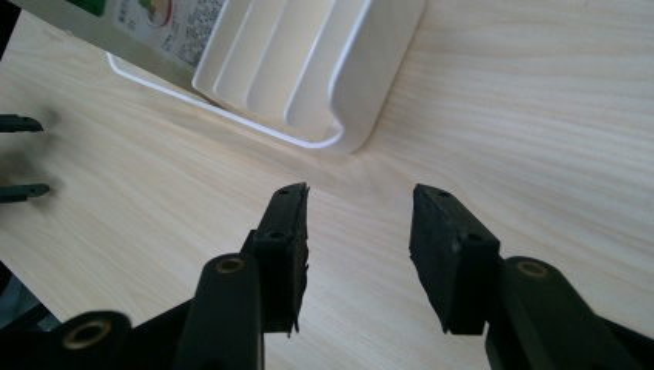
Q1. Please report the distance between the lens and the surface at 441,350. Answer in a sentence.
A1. The estimated depth of the surface at 441,350 from the camera is 0.197 meters.

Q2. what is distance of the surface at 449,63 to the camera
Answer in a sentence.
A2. The distance between the lens and the surface at 449,63 is 0.217 meters.

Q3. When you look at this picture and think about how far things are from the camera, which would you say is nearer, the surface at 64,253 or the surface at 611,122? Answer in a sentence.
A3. Between the surface at 64,253 and the surface at 611,122, the one that comes first in depth is the surface at 611,122.

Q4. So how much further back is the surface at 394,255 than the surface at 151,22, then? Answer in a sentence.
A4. From the camera, the surface at 394,255 is more distant than the surface at 151,22 by 0.035 meters.

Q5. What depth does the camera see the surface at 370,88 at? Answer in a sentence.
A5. The surface at 370,88 lies at roughly 0.190 meters from the camera.

